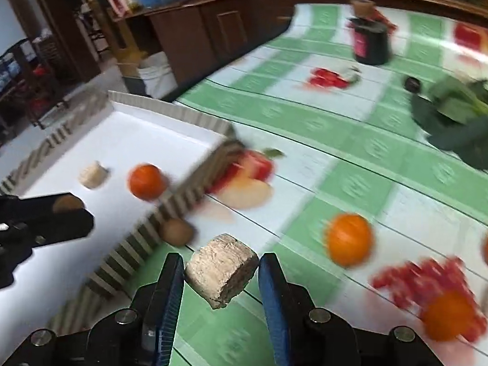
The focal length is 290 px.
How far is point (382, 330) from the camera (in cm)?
13.7
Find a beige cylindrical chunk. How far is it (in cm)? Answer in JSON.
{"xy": [223, 273], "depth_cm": 10.9}
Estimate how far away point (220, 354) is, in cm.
15.8
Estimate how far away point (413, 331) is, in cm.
6.3
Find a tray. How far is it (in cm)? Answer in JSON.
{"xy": [167, 110], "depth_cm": 30.7}
